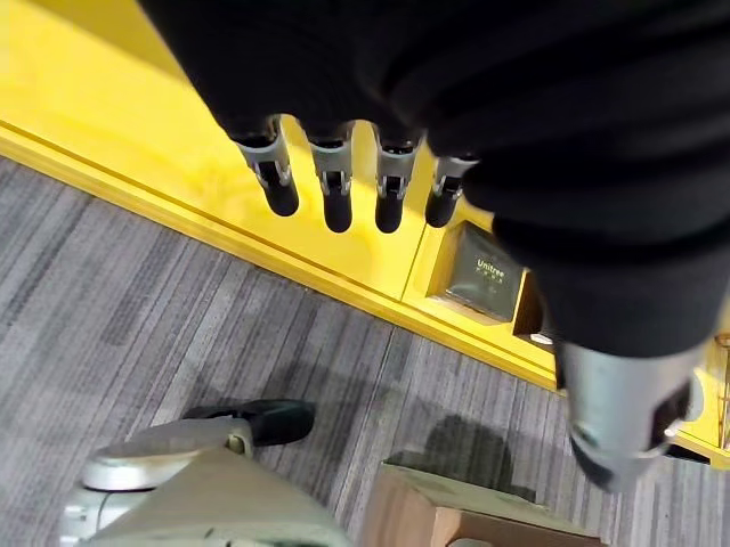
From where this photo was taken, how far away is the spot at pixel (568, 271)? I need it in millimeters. 64 millimeters.
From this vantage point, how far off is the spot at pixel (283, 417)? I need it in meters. The spot at pixel (283, 417) sits about 0.532 meters away.
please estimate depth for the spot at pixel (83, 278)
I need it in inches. I'd say 19.9 inches.
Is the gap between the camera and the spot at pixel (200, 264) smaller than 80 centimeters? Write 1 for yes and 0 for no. 1
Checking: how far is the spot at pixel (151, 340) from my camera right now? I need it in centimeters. Depth: 51.8 centimeters.
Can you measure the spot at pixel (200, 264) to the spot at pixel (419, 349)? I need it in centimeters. I'd say 38.8 centimeters.
